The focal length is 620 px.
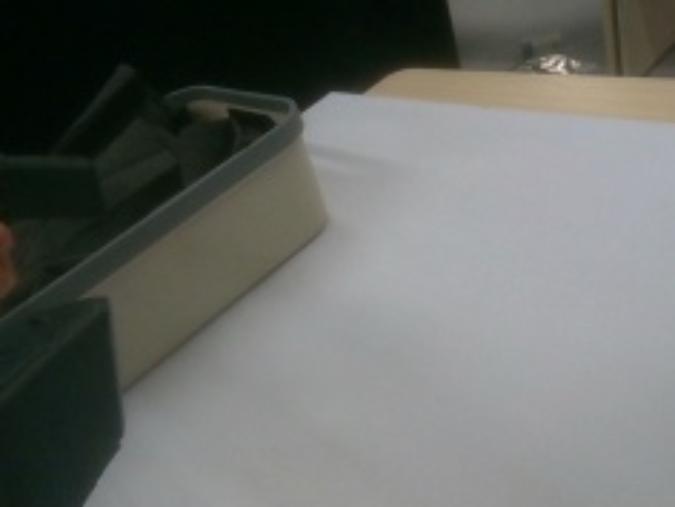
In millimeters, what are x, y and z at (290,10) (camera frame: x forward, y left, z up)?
(1180, 88, 454)

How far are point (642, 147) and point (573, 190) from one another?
0.06 meters

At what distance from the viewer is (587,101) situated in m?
0.52

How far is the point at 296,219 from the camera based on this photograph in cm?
43.7

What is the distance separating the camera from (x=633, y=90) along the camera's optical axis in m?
0.51

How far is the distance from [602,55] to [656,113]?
1572 millimetres

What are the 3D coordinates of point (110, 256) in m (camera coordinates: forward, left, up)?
(0.353, 0.128, -0.002)

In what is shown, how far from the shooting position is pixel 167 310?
39.1 cm

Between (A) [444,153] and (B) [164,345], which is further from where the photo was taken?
(A) [444,153]

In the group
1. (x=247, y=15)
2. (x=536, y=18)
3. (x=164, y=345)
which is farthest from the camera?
(x=536, y=18)

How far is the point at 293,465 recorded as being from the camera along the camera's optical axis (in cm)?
30.3

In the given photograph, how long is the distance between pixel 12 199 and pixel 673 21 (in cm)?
199.9

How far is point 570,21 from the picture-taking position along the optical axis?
212.7cm

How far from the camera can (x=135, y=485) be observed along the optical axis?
32.7 cm

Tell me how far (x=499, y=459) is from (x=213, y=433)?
156mm

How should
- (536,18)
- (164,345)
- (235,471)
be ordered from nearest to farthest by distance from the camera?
(235,471)
(164,345)
(536,18)

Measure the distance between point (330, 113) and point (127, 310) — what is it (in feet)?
1.09

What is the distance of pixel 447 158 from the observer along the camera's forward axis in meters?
0.48

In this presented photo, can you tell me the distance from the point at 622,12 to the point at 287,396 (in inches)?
64.82

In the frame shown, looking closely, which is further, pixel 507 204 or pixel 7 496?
pixel 507 204

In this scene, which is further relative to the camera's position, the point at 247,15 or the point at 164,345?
the point at 247,15

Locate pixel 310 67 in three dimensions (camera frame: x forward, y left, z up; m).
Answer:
(1.241, 0.053, 0.366)

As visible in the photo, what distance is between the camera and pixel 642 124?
0.43m
